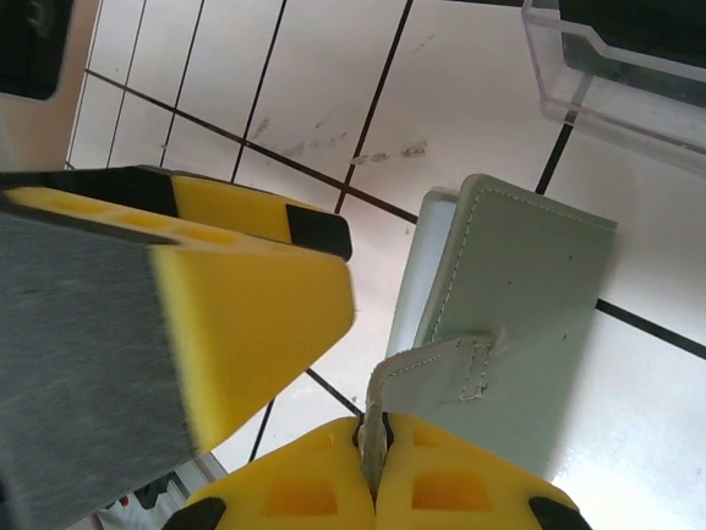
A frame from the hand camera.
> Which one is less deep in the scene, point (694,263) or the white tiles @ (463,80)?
point (694,263)
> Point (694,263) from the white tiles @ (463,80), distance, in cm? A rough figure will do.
12 cm
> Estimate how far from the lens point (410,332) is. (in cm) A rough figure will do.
22 cm
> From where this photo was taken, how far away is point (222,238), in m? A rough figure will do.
0.09 m
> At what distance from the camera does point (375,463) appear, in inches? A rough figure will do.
3 in
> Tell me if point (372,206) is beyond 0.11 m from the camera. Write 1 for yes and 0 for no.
1
